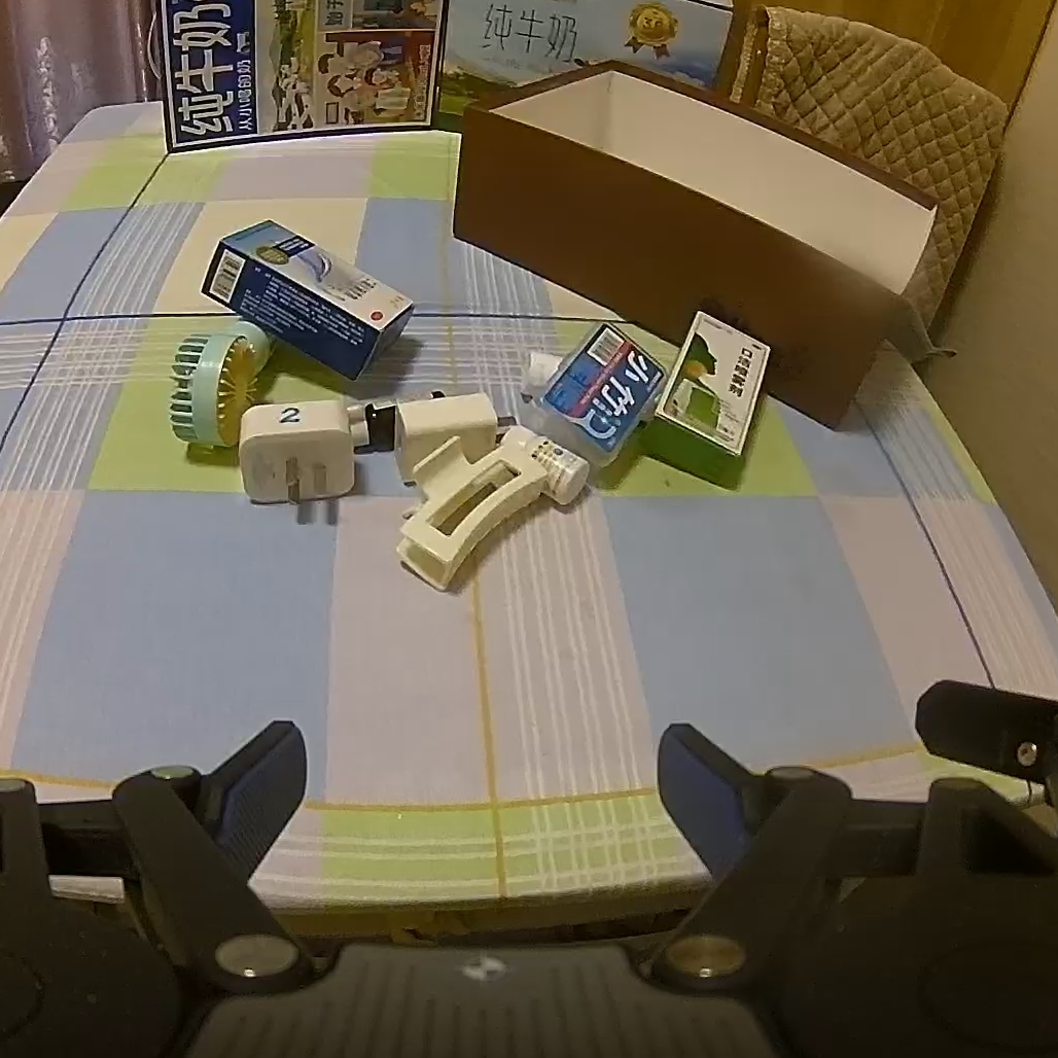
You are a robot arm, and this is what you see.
Q: What's the depth of the brown box located at (655, 196) in this frame (cm)?
A: I'd estimate 46.1 centimeters.
Q: Could you tell me the width of the white charger block located at (294, 446) (cm)?
A: I'd put it at 5.8 centimeters.
Q: For this image, determine the depth of the white charger block located at (294, 446). Measure in cm.
A: It's roughly 37.5 centimeters from the lens.
Q: Determine the distance from the brown box located at (655, 196) to the white charger block located at (294, 446). Measure in cm.
A: Estimated: 28.9 centimeters.
